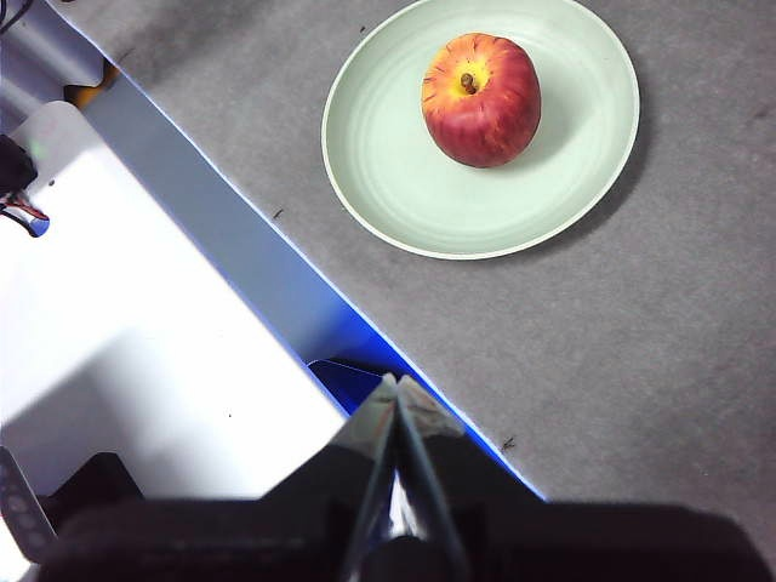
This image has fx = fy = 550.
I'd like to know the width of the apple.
about 6.7 cm
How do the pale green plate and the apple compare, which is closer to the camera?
the apple
